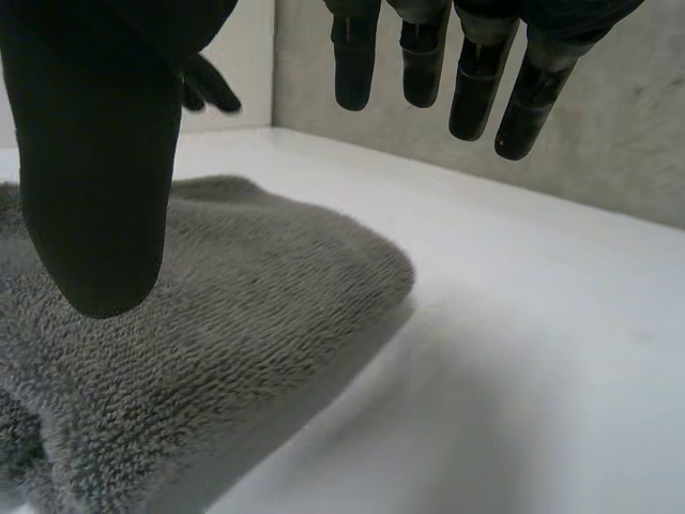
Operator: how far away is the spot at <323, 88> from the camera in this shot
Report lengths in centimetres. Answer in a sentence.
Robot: The spot at <323, 88> has a depth from the camera of 84.3 centimetres.
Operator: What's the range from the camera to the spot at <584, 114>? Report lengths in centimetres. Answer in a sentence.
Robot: From where the picture was taken, the spot at <584, 114> is about 56.4 centimetres away.
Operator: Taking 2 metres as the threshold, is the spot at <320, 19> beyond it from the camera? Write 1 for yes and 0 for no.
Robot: 0
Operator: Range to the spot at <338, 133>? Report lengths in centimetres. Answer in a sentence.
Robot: Measured from the camera, the spot at <338, 133> is 84.4 centimetres away.
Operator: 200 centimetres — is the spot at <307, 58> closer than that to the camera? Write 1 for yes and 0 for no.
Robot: 1
